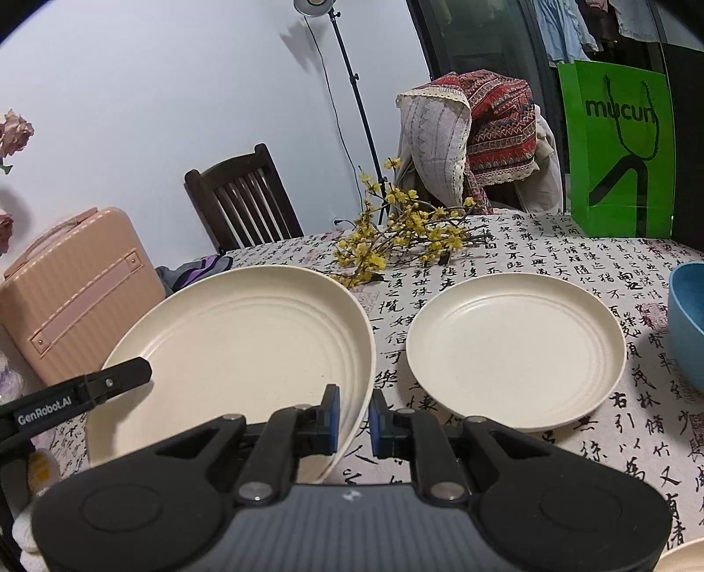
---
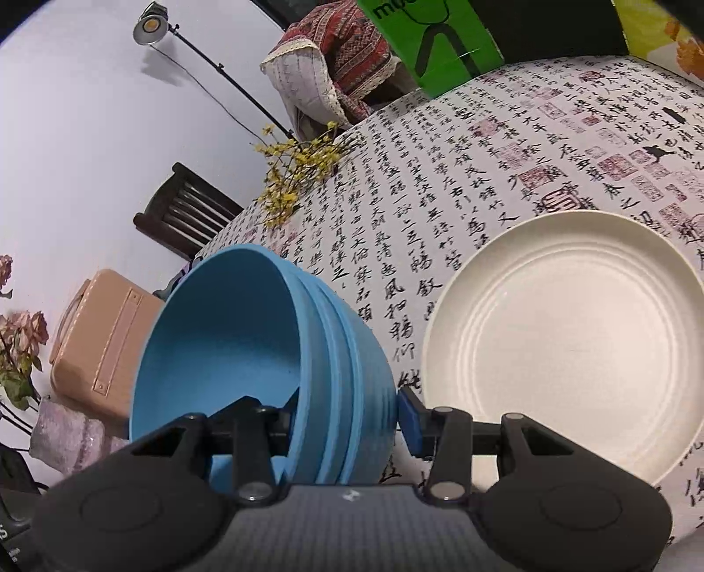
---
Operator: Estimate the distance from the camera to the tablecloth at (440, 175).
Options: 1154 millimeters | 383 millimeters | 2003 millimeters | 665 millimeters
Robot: 383 millimeters
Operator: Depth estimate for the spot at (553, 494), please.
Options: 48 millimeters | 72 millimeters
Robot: 48 millimeters
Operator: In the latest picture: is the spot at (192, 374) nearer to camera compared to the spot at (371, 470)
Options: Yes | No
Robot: No
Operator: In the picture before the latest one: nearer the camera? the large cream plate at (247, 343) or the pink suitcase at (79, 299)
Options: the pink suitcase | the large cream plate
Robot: the large cream plate
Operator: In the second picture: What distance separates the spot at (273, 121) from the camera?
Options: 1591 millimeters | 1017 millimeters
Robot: 1591 millimeters
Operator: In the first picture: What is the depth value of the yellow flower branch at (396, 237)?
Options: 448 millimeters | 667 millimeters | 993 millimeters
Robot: 448 millimeters
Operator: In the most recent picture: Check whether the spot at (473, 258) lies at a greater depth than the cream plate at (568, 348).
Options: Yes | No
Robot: Yes
